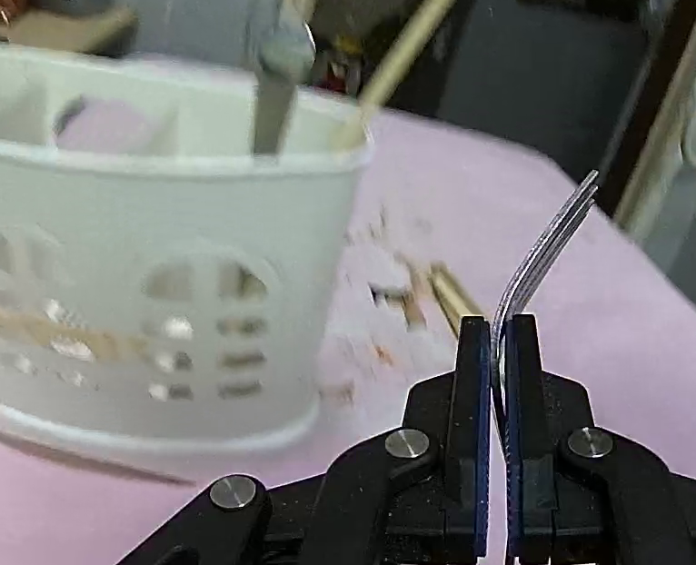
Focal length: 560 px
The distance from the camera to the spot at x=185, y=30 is seventy-three centimetres.
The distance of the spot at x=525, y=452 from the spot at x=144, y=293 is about eleven centimetres.
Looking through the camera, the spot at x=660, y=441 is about twenty-five centimetres away.
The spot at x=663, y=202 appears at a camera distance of ninety-four centimetres.
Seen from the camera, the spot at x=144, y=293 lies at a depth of fifteen centimetres.
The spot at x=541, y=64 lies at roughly one hundred fourteen centimetres from the camera.
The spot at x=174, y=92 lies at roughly eighteen centimetres from the camera.
